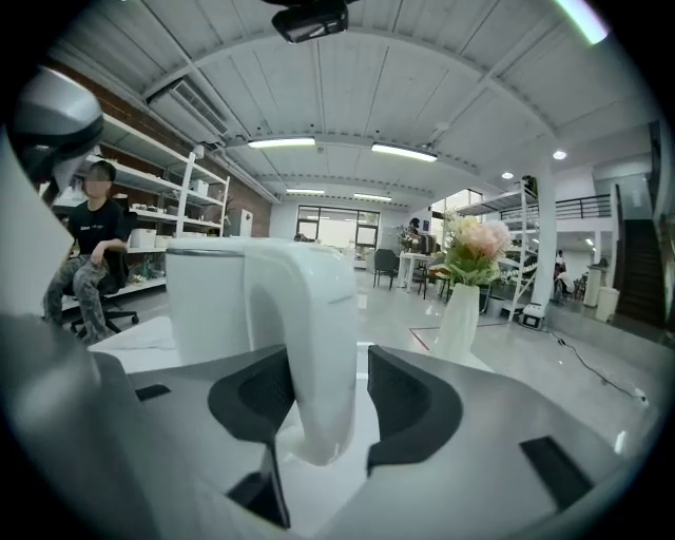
### From the camera's viewpoint, is pixel column 425, row 310 closer in than pixel column 441, row 182? Yes or no?
Yes

### Give the depth of pixel column 292, row 176 relative to the camera.
4.47 meters

### Tell me how far it is between pixel column 425, row 310 and pixel column 336, row 168.
4.04 meters

### Between pixel column 336, row 168 and pixel column 372, row 208, which is nearer the lens?
Pixel column 336, row 168

### Pixel column 354, row 226: less than 3 meters from camera? Yes or no?
No

### How far back from the lens is pixel column 390, row 197?
4.87 meters

